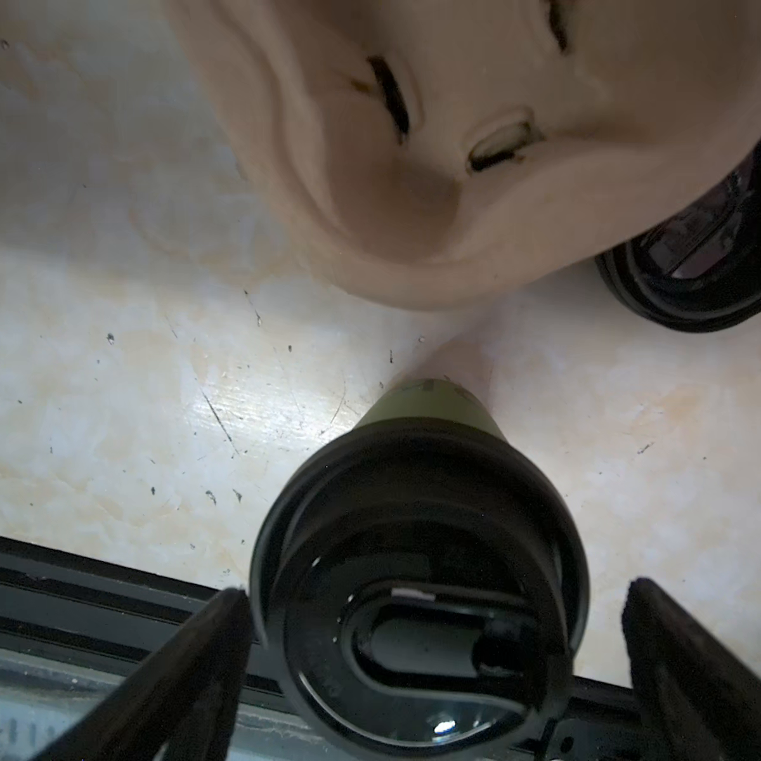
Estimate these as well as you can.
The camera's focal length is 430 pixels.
<question>Sweeping upward from the bottom border of the picture, would the loose black lid @ (754, 222) be reached before the black sip lid @ (416, 593)?</question>
<answer>No</answer>
<question>If this picture were rotated 90 degrees clockwise, which of the loose black lid @ (754, 222) or the black sip lid @ (416, 593) would be further left?</question>
<answer>The black sip lid</answer>
<question>Suppose the robot picks up the loose black lid @ (754, 222), then the black sip lid @ (416, 593). Which way does its hand move between the picks, left or right?</question>
<answer>Left</answer>
<question>If this image were projected onto a thin translucent screen, which side of the loose black lid @ (754, 222) would the black sip lid @ (416, 593) seem to be on, right or left, to someone standing behind the screen?</question>
<answer>Right</answer>
